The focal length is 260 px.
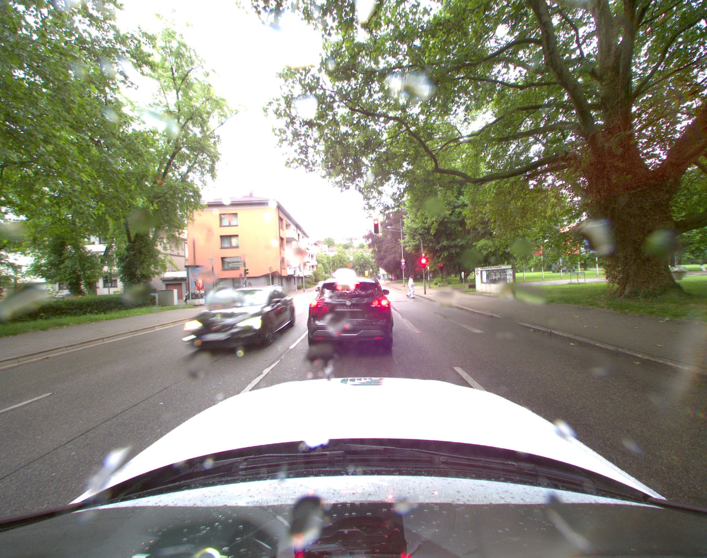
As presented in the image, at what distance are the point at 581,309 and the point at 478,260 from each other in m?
23.1

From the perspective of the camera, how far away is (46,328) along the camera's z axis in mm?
9632

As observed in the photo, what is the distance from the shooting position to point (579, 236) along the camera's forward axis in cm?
1374

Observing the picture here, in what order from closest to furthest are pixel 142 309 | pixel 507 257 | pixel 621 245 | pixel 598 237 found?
1. pixel 598 237
2. pixel 621 245
3. pixel 142 309
4. pixel 507 257

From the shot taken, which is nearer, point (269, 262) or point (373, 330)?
point (373, 330)

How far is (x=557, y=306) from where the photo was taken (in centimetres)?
1019

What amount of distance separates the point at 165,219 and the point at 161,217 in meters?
0.67

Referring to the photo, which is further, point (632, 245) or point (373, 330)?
point (632, 245)

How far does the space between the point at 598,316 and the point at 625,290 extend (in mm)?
3393

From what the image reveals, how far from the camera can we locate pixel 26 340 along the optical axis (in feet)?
26.0

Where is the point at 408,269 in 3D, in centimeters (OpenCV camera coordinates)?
(1024, -163, 5423)

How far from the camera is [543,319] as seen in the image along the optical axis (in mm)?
8214

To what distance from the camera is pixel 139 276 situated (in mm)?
16816

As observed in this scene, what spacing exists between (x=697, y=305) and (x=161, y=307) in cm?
2441

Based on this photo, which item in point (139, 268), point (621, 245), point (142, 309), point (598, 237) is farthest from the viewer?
point (139, 268)

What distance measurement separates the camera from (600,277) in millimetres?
9962

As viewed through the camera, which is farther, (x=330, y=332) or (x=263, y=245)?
(x=263, y=245)

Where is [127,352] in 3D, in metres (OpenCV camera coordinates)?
(-5.78, 1.85, 6.61)

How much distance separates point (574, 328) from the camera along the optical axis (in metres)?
6.72

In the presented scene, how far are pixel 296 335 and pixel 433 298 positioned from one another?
13219 mm

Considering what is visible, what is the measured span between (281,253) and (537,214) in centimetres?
2960

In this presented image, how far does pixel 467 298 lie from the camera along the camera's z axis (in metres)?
16.5

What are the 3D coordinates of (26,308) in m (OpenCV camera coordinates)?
(-14.61, 1.36, 11.63)
